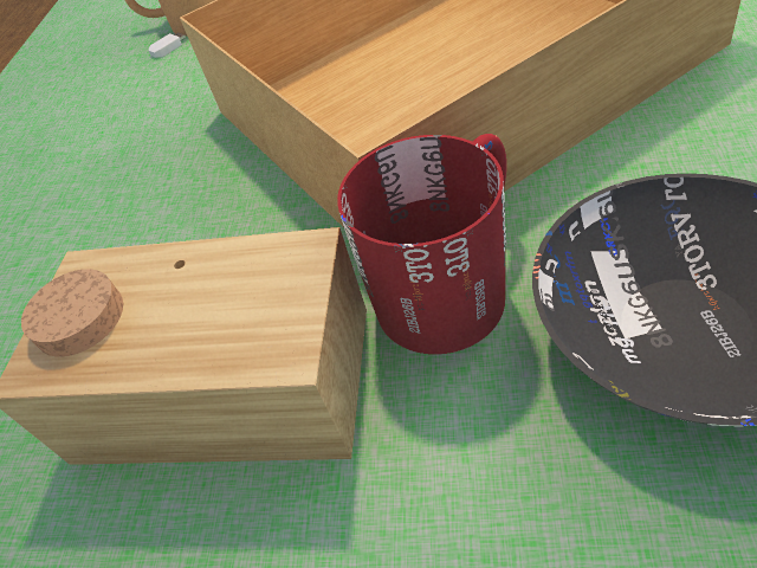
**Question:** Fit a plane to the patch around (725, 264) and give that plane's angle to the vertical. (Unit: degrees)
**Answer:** 57°.

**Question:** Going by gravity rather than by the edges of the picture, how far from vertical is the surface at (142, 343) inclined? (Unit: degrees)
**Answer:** 90°.

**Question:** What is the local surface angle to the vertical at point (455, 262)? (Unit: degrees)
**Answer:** 1°.

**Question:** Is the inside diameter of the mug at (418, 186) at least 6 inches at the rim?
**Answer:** No.

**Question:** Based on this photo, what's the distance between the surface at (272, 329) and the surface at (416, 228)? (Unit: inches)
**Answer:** 5 inches.

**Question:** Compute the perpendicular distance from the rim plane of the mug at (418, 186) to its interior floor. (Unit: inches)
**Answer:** 4 inches.

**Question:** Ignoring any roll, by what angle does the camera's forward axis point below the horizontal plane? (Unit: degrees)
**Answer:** 48°.

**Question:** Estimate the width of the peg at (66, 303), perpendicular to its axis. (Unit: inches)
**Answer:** 2 inches.

